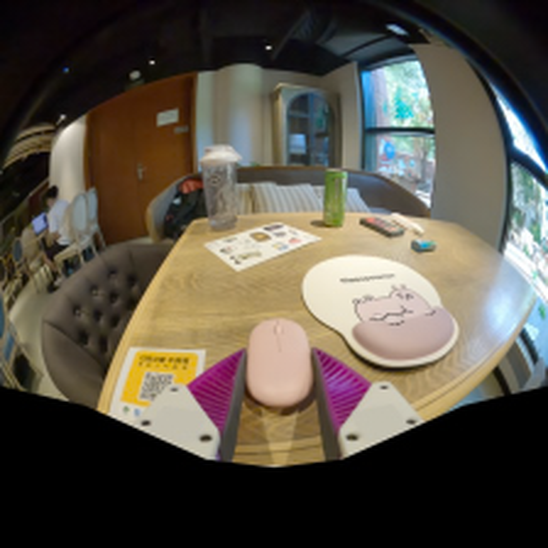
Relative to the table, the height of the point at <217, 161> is 17.5 cm.
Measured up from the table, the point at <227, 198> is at 8.3 cm.
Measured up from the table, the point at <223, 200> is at 7.9 cm.
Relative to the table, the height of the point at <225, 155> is 18.8 cm.
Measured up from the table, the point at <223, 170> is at 15.2 cm.
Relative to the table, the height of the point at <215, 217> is 3.7 cm.
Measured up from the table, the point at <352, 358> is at 0.0 cm.
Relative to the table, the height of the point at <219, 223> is 2.0 cm.
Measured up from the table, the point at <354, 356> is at 0.0 cm.
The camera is 17.9 cm above the table.
